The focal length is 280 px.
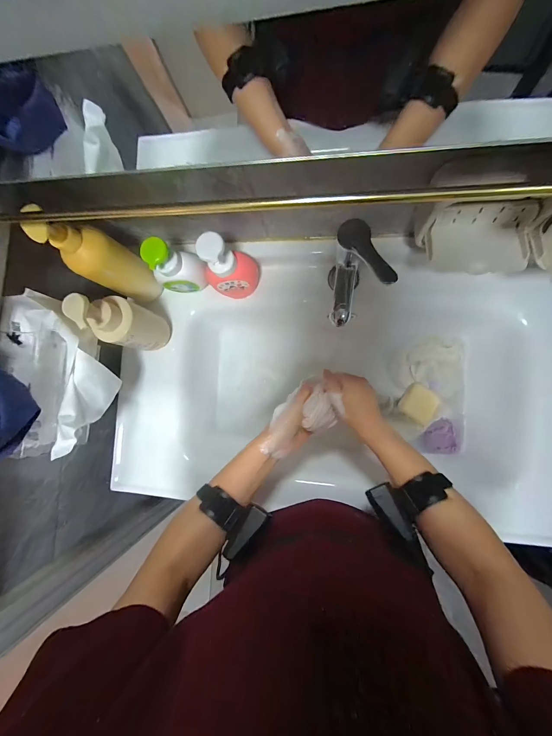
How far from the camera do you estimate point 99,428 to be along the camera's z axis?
2.014 ft

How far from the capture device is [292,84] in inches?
16.81

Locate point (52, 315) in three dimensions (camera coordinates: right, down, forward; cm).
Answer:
(-31.7, -7.5, 39.7)

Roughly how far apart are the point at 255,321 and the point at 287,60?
1.360 feet

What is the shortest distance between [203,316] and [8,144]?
0.35m

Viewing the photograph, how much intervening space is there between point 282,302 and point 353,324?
0.16 meters

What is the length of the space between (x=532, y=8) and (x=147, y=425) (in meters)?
1.20

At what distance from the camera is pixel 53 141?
0.38 metres

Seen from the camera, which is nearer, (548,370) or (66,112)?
(66,112)

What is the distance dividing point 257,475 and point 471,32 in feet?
2.10

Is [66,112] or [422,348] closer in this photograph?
[66,112]

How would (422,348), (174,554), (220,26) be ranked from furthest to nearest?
(422,348), (220,26), (174,554)

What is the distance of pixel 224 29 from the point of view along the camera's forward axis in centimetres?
38.8

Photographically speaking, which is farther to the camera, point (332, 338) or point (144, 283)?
point (332, 338)

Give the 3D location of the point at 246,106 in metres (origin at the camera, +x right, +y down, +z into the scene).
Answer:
(-0.045, -0.398, 0.424)

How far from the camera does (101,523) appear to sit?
60.8 centimetres

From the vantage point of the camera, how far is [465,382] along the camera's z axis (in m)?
0.58

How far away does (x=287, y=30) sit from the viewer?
38.5cm

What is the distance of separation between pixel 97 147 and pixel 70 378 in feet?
1.16

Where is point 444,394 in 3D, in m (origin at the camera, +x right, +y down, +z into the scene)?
(0.356, 0.056, 0.589)

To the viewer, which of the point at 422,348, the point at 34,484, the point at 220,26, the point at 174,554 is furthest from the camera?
the point at 422,348

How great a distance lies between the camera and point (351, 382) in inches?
17.52

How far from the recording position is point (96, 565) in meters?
0.57
